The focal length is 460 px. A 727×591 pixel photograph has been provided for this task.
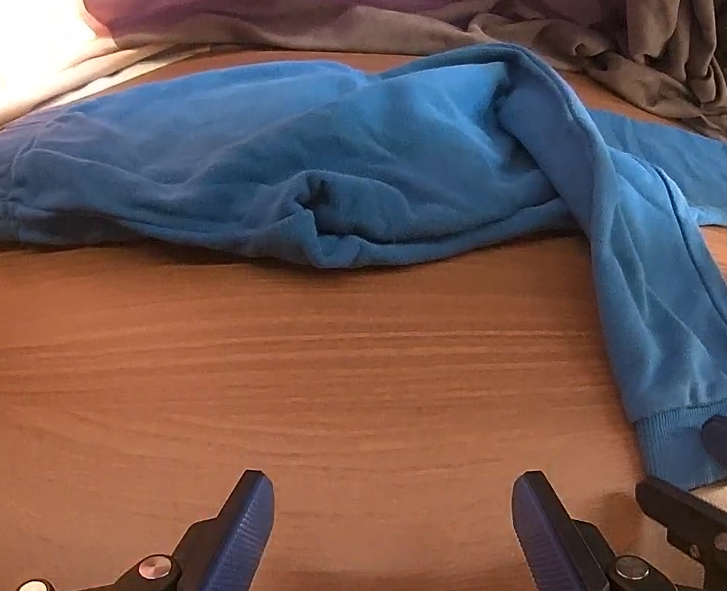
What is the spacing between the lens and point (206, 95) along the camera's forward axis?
11.08 inches

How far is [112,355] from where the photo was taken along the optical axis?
180mm

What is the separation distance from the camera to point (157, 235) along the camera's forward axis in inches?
7.87

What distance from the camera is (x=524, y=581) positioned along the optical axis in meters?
0.124

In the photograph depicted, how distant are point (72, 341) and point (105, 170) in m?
0.089

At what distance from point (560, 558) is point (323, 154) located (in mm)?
201

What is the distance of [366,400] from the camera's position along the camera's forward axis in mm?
169

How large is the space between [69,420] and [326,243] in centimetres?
13.8

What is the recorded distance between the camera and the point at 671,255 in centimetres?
21.4

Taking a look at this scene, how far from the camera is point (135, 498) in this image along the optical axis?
0.459 ft

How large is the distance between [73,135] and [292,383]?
0.206 m

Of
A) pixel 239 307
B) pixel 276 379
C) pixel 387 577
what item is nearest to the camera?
pixel 387 577

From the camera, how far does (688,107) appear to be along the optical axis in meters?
0.353

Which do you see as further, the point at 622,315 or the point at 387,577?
the point at 622,315

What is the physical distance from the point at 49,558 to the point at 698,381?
0.956ft

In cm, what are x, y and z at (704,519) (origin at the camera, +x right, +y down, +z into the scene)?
(11.1, 6.9, 10.2)

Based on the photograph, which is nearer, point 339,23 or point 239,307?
point 239,307

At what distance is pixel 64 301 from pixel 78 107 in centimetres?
15.8

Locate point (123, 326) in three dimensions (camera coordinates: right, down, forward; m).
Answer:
(-0.112, 0.011, 0.189)

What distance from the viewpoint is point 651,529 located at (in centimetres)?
13.2

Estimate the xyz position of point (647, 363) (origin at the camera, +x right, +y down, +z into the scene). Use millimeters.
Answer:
(126, 26, 171)

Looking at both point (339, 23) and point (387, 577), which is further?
point (339, 23)

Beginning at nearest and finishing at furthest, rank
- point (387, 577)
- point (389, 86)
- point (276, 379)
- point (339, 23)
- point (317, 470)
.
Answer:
point (387, 577) → point (317, 470) → point (276, 379) → point (389, 86) → point (339, 23)
